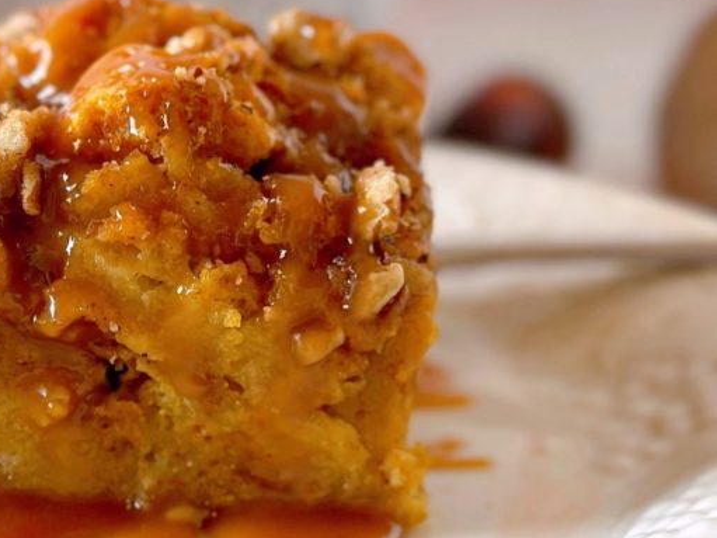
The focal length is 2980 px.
What's the camera's distance to the brown chestnut? -> 525 mm.
